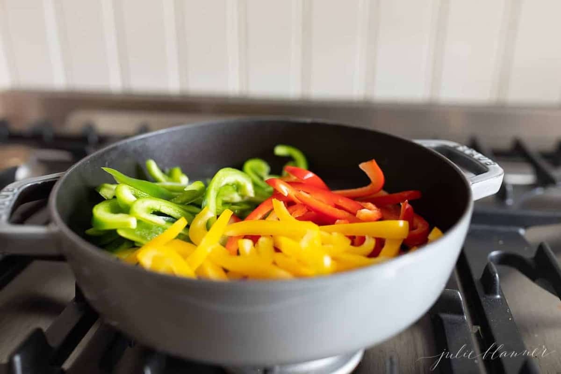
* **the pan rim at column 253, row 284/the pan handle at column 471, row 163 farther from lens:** the pan handle
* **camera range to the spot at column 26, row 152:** 848 mm
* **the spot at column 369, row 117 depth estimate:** 838 mm
